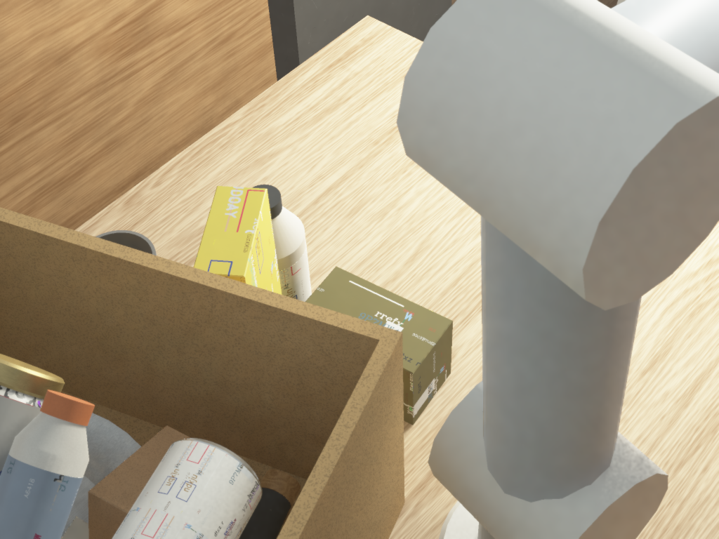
How far does the spot at pixel (324, 403) lie from the point of view of this shot? Measure in cm.
Answer:
around 79.1 centimetres
Report the point-to-point distance between the spot at pixel (324, 403) and the bottle at pixel (45, 469). Measure in cm.
Answer:
around 21.6 centimetres
Measure the spot at pixel (45, 309) to the spot at pixel (153, 423), straight line. Measure in cm.
Answer:
around 13.9 centimetres
what is distance of the bottle at pixel (45, 469) to the camera
Measure in cm.
Answer:
around 64.6 centimetres
Give me the range from the camera to the spot at pixel (19, 507). Measure in cm.
Answer:
around 64.3 centimetres
Give the depth of the spot at pixel (153, 423) relative to the camera. Measure in cm.
Answer:
around 92.7 centimetres
The spot at pixel (143, 438) or the spot at pixel (566, 75): which one is farther away from the camera?
Answer:
the spot at pixel (143, 438)
